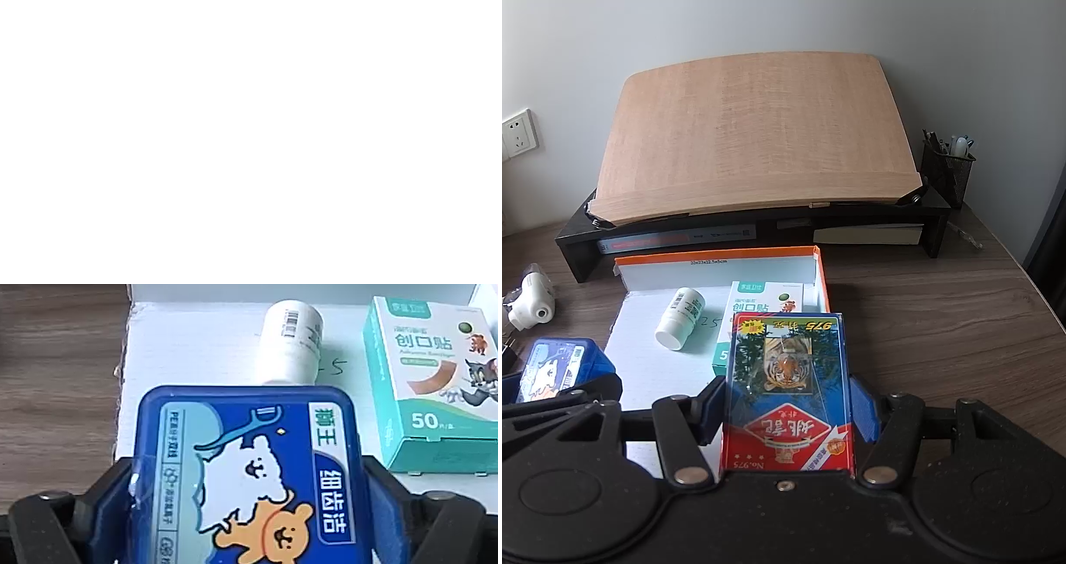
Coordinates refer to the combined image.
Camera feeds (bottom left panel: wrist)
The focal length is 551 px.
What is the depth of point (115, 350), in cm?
30.3
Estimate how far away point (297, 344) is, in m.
0.269
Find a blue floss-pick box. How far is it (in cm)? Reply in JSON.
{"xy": [250, 497], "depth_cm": 12.0}
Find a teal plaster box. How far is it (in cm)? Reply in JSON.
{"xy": [442, 387], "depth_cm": 25.6}
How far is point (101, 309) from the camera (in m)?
0.326
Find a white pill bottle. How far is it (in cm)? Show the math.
Position in the image: (291, 342)
Opposite edges: (259, 341), (321, 346)
Apparent span = √((321 − 259)² + (346 − 341)²) = 62 px
Real span ≈ 3.2 cm
Depth = focal length × real span ÷ apparent span = 551 × 3.2 ÷ 62 = 28.4 cm
